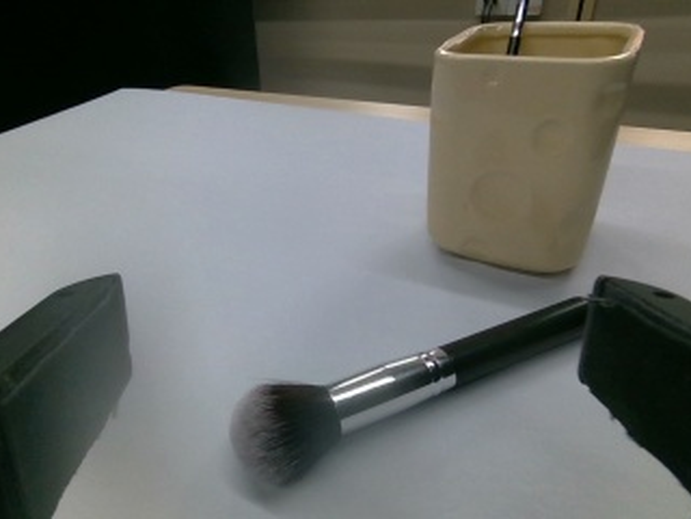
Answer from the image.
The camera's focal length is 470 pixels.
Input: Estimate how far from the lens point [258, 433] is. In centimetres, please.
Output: It's roughly 15.9cm from the lens.
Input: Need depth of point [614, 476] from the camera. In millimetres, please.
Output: Around 164mm.
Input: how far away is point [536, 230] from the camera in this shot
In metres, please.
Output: Somewhere near 0.233m.
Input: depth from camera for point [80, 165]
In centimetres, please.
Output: I'd estimate 42.7cm.
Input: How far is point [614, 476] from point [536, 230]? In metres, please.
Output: ~0.111m
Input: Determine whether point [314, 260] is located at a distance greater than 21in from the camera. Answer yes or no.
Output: no
